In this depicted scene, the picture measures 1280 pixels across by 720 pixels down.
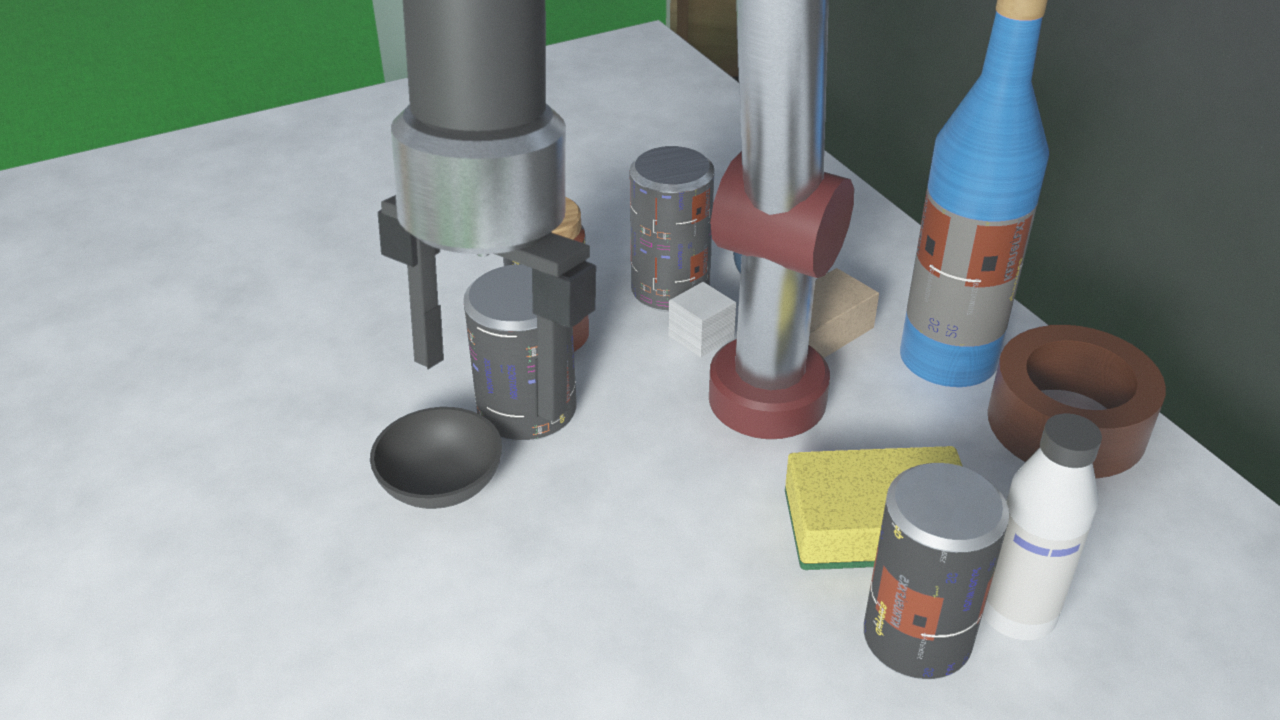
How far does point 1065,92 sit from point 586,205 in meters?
0.493

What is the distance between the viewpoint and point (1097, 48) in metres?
1.140

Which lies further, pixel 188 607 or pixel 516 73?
pixel 188 607

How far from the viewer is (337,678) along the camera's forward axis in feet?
2.353

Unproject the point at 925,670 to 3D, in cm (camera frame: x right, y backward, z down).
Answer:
(16.7, -70.4, 18.1)

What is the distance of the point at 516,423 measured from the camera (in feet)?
2.810

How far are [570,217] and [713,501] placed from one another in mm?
232

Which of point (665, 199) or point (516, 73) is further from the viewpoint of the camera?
point (665, 199)

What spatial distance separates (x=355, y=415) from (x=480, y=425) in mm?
109

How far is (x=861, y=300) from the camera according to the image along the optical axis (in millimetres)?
941

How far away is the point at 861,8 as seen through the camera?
1.447 m

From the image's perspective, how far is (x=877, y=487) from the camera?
2.577ft

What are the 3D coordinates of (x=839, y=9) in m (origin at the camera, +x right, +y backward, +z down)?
(0.246, -1.488, -0.433)

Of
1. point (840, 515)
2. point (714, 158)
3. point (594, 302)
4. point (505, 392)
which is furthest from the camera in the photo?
point (714, 158)

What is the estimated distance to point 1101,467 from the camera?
835 millimetres

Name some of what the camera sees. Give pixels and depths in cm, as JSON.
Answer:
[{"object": "can", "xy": [933, 569], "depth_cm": 64.9}]

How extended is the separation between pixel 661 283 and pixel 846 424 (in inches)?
7.55

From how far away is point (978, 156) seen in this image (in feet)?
2.619
